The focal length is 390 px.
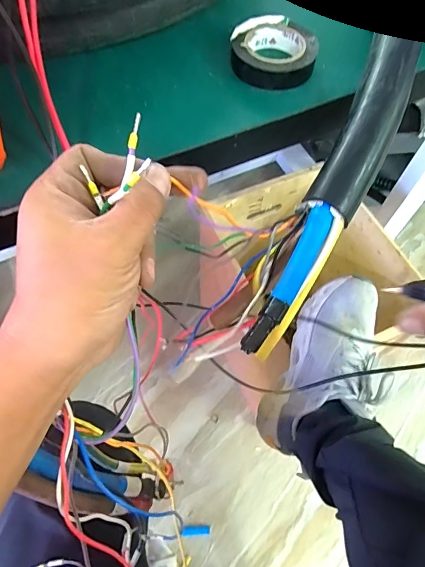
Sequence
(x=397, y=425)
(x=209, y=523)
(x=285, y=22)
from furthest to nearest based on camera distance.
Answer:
(x=397, y=425) > (x=209, y=523) > (x=285, y=22)

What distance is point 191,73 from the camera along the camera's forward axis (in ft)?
1.12

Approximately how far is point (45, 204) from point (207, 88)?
0.682ft

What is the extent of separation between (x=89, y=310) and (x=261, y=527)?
92.9 centimetres

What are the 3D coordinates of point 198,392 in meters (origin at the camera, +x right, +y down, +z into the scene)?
(-0.038, 0.288, 1.040)

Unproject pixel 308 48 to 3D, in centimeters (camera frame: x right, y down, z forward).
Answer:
(8.1, -19.9, 33.3)

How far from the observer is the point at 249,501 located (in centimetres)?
93.1

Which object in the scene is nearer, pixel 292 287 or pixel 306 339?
pixel 292 287

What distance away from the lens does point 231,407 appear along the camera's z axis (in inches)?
40.51

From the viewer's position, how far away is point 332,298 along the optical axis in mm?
534

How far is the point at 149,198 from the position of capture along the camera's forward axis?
0.644 feet

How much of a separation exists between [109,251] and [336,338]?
15.72 inches

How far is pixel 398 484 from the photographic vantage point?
1.104ft

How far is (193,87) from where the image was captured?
1.104 feet

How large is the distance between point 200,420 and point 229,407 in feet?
0.27

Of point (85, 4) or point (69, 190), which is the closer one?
point (69, 190)

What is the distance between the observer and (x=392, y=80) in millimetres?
295

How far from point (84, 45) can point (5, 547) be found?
47.5cm

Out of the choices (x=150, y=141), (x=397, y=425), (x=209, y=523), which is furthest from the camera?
(x=397, y=425)

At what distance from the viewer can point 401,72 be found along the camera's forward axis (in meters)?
0.30

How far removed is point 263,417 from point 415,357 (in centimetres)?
72.6

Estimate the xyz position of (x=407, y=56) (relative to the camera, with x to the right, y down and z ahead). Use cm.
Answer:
(15.0, -17.5, 30.3)

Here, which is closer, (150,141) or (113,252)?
(113,252)
